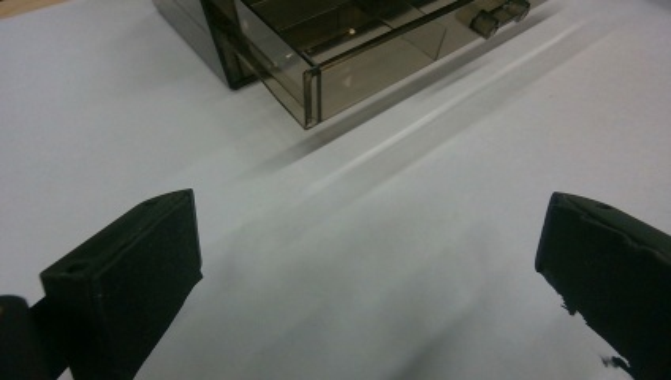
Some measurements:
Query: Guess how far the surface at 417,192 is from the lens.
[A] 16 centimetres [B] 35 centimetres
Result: [A] 16 centimetres
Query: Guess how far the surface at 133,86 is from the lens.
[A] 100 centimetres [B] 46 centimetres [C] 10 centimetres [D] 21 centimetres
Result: [D] 21 centimetres
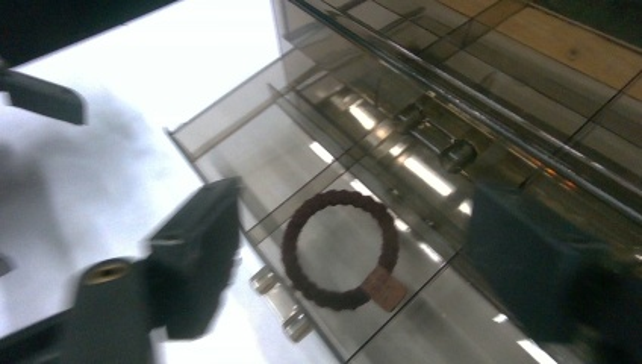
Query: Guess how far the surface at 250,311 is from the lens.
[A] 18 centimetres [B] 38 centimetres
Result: [A] 18 centimetres
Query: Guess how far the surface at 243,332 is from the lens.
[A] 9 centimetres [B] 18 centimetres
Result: [B] 18 centimetres
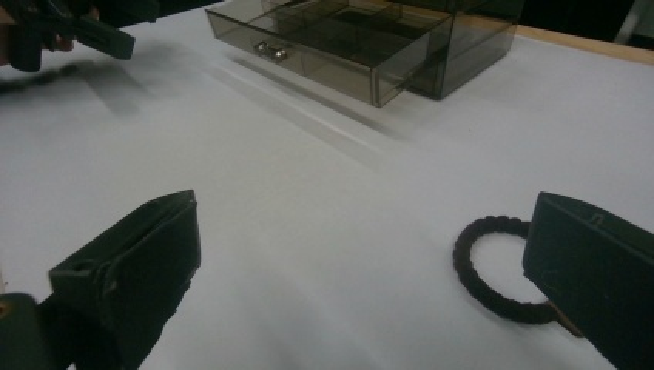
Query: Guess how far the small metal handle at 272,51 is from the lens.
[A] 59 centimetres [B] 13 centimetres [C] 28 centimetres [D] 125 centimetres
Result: [C] 28 centimetres
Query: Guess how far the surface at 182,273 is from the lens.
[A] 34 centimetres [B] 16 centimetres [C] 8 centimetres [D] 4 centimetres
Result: [C] 8 centimetres
